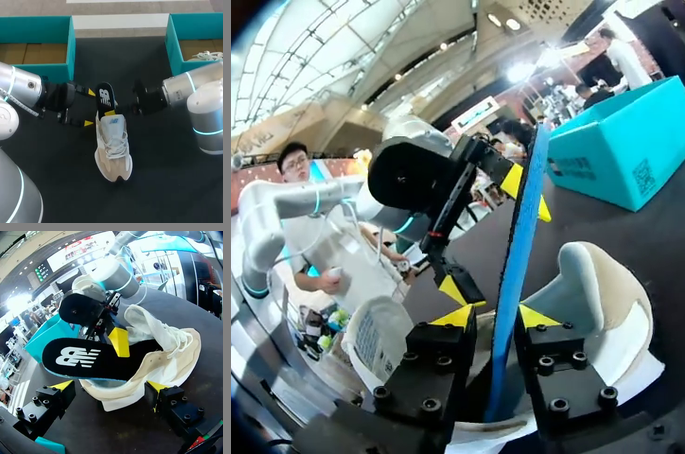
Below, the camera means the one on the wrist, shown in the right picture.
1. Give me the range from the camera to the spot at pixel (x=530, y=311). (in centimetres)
about 9.6 cm
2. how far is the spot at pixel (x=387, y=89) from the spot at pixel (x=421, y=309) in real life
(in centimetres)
about 654.1 cm
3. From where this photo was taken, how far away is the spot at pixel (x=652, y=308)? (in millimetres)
about 100 mm
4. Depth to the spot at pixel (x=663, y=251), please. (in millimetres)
about 124 mm
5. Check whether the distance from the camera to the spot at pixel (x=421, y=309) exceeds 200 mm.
yes
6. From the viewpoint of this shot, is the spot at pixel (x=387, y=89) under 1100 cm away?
yes
